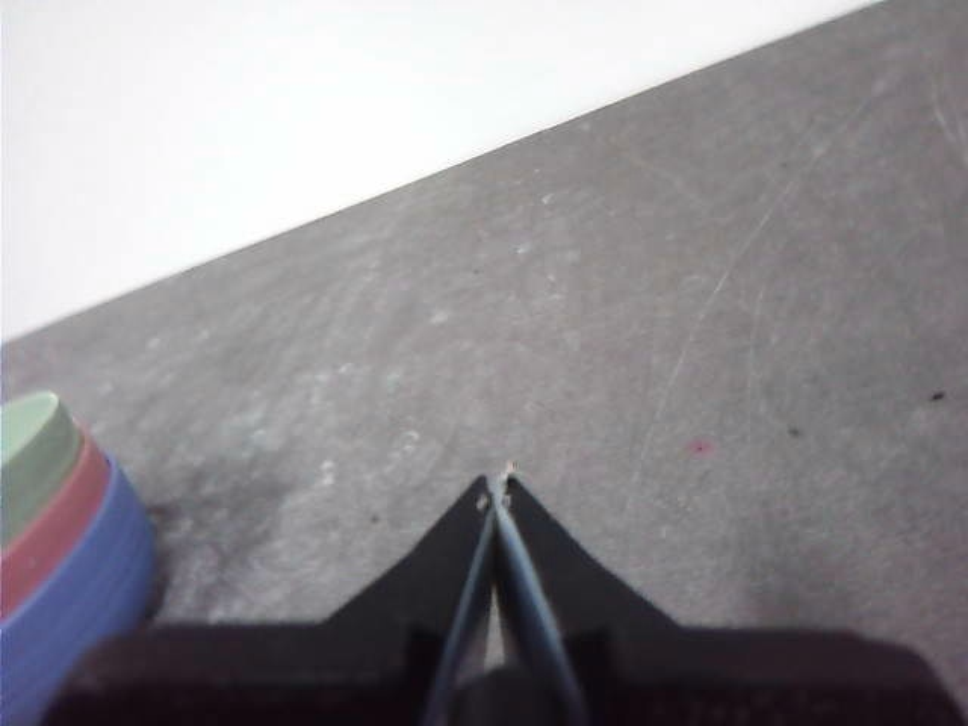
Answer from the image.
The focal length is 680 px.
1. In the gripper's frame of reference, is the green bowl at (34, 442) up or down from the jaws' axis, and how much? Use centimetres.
6 centimetres down.
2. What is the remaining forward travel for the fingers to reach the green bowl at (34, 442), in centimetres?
Approximately 14 centimetres.
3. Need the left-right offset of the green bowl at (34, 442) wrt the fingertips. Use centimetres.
19 centimetres left.
